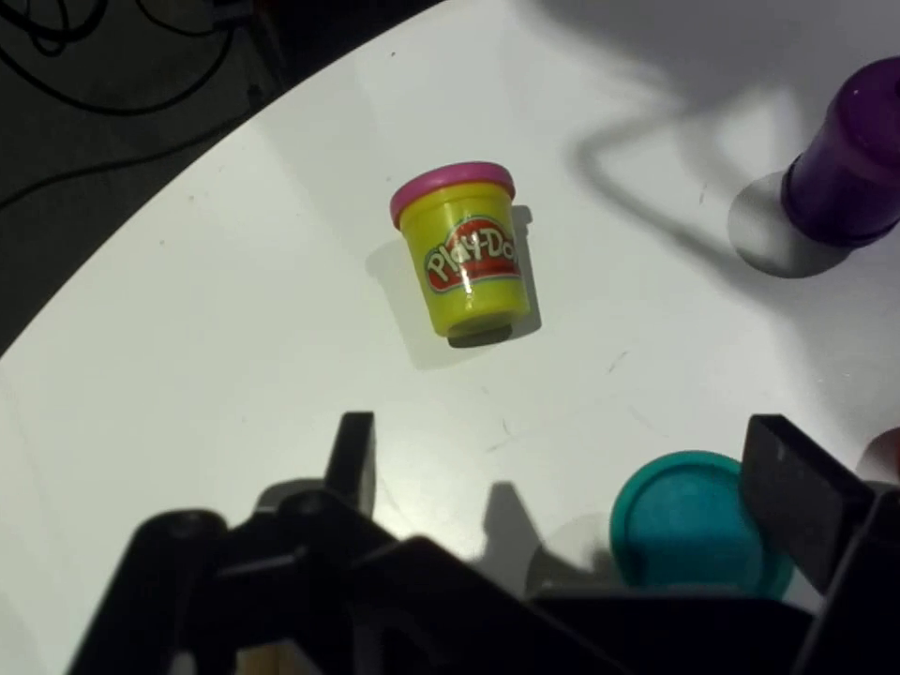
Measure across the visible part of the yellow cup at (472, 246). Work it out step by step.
Physical size ~ 4.0 cm
Opposite edges: (413, 262), (513, 236)
Size in the image = sqrt((513 - 413)**2 + (262 - 236)**2) = 103 px
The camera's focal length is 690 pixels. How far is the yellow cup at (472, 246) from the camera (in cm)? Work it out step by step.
Distance = focal length * physical size / size in the image = 690 * 4.0 / 103 = 26.8 cm
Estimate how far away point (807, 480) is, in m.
0.132
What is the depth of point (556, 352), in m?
0.279
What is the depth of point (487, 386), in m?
0.280
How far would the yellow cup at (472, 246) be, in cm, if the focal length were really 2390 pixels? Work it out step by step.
Distance = focal length * physical size / size in the image = 2390 * 4.0 / 103 = 92.8 cm
